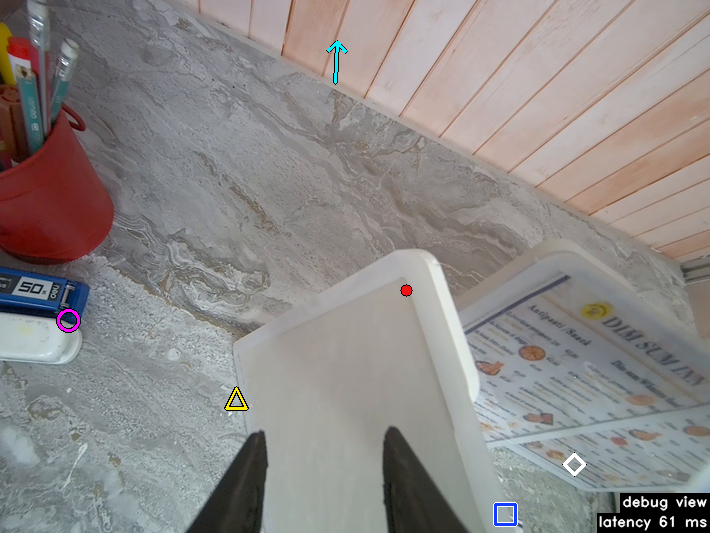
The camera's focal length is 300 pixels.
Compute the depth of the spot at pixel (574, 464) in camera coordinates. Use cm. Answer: About 34.4 cm from the camera.
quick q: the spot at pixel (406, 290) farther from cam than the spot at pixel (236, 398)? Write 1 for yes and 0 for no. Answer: 0
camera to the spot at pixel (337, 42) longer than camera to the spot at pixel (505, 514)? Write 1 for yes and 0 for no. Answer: 1
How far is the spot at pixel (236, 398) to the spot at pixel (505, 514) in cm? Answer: Close to 22.5 cm.
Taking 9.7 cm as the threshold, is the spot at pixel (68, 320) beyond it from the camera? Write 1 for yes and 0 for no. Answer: 1
